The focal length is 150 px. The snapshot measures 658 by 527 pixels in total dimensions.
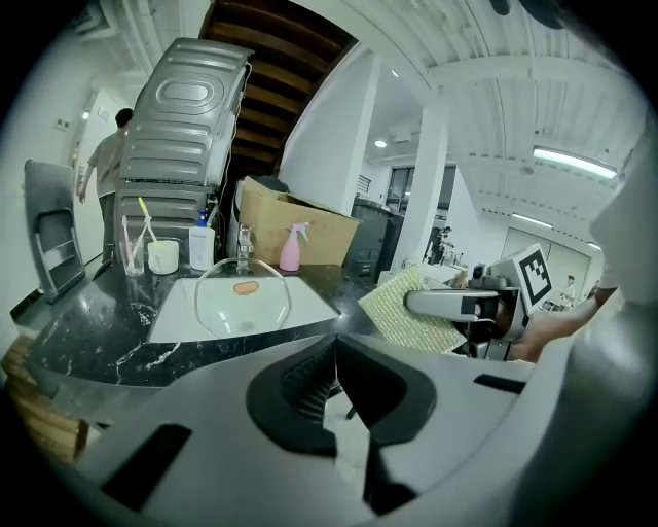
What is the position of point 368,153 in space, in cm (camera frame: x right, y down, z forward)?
(128.6, -368.0, 469.8)

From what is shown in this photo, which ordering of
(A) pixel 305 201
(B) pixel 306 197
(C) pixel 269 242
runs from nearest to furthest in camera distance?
(C) pixel 269 242
(A) pixel 305 201
(B) pixel 306 197

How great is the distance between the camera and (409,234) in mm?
1488

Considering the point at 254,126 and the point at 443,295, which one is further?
the point at 254,126

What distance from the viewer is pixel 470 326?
0.136 meters

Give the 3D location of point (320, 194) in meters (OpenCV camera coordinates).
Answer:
(-0.095, -0.565, 1.266)

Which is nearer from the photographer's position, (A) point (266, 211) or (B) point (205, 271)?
(B) point (205, 271)

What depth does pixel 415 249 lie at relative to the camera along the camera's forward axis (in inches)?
56.43

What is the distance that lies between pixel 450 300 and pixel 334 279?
1.794ft

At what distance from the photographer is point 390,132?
3957 millimetres

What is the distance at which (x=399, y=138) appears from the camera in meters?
4.024

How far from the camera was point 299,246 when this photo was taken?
0.704 m

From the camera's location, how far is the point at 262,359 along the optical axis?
0.068 m

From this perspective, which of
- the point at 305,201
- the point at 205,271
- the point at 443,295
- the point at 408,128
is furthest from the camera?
the point at 408,128

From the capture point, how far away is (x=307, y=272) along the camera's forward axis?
68.4 cm

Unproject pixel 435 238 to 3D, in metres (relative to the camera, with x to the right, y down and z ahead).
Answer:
(2.942, -0.613, 3.899)

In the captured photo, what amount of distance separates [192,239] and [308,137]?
1.776 m

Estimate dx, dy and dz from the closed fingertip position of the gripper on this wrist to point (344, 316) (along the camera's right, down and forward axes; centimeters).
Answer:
(2.9, 10.1, 29.8)

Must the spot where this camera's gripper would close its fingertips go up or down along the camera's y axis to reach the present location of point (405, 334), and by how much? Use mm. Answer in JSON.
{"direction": "down", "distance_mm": 36}

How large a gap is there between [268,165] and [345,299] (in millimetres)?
2489

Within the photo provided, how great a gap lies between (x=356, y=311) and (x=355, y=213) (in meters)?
0.990

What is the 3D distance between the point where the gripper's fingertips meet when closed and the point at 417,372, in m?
0.063

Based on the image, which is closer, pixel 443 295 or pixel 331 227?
pixel 443 295

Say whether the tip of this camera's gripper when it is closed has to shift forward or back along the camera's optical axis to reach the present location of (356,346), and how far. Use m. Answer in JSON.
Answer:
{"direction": "back", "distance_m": 0.026}

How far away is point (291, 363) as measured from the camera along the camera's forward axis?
0.214 feet

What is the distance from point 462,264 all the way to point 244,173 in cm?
645.3

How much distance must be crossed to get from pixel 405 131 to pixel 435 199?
4443 millimetres
